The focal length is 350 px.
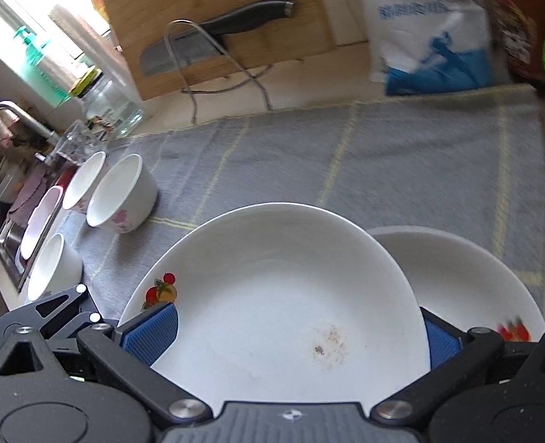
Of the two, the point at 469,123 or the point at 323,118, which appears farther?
the point at 323,118

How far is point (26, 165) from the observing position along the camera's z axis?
3.725ft

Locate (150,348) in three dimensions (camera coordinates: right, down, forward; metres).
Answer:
(-0.042, 0.043, 0.108)

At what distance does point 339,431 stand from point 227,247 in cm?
13.2

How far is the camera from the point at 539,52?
18.7cm

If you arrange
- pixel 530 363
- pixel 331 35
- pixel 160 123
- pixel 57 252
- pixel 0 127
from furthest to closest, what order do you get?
1. pixel 0 127
2. pixel 160 123
3. pixel 57 252
4. pixel 331 35
5. pixel 530 363

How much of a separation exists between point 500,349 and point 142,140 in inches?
24.03

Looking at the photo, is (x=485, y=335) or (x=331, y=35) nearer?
(x=485, y=335)

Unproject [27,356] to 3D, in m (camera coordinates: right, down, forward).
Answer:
(-0.065, 0.036, 0.071)

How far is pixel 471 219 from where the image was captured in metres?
0.207

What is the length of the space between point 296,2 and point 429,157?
0.202 m

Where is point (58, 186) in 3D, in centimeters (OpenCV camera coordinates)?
(-58.1, -9.4, 81.4)

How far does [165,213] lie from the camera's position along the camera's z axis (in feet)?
1.363

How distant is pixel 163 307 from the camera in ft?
0.397

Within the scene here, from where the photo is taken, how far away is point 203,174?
1.356 ft

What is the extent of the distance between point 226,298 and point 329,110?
0.820 ft

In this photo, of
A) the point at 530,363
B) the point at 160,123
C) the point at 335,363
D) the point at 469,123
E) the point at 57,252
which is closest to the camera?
the point at 530,363

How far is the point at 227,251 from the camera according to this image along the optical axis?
17.7 centimetres

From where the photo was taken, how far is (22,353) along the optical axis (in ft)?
0.227

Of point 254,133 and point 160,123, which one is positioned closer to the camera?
point 254,133

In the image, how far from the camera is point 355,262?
13.8 centimetres

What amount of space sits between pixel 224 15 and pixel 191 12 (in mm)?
70

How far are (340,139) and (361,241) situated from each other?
208 mm
